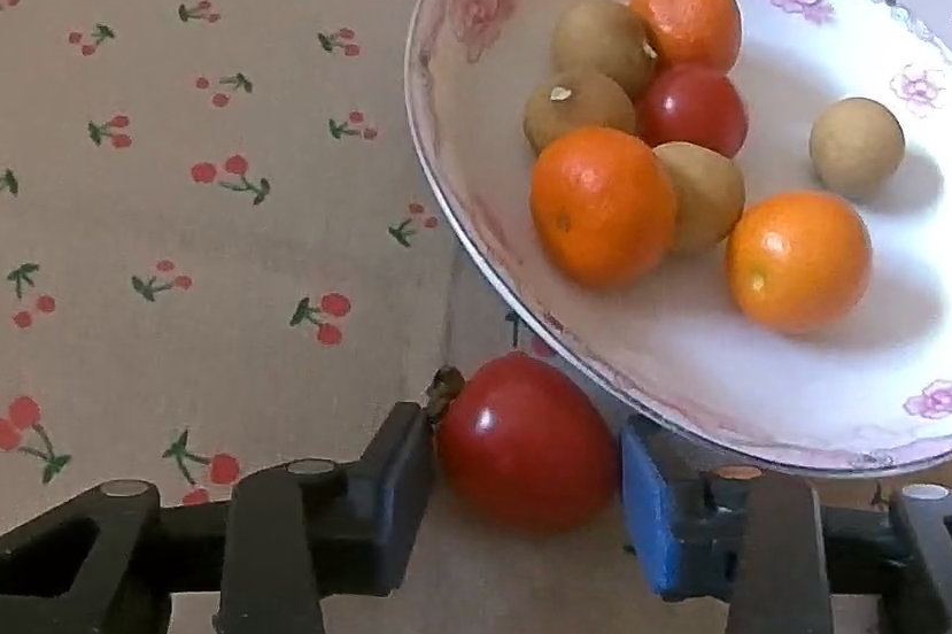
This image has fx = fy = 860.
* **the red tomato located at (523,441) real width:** 32 mm.
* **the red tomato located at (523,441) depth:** 143 mm.
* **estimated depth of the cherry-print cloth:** 177 mm.
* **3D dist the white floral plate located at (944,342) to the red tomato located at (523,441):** 130 mm.
